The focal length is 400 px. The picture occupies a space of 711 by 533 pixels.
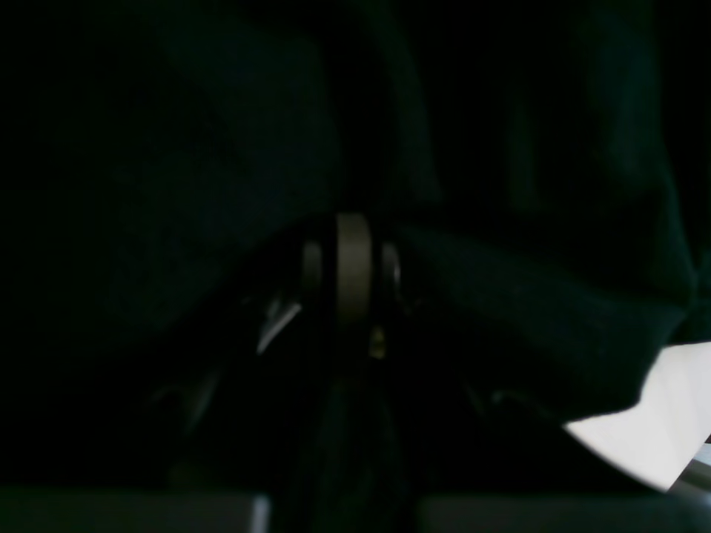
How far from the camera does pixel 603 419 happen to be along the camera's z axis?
157 millimetres

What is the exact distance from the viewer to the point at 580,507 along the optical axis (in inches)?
1.64

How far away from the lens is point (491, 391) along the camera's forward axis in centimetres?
6.5

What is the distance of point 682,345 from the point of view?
178 mm

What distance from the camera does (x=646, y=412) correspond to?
0.17m

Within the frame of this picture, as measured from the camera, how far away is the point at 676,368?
0.18 metres

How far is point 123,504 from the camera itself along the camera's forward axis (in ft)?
0.13

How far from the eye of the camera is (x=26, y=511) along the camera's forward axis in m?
0.04

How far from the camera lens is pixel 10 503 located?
38 mm
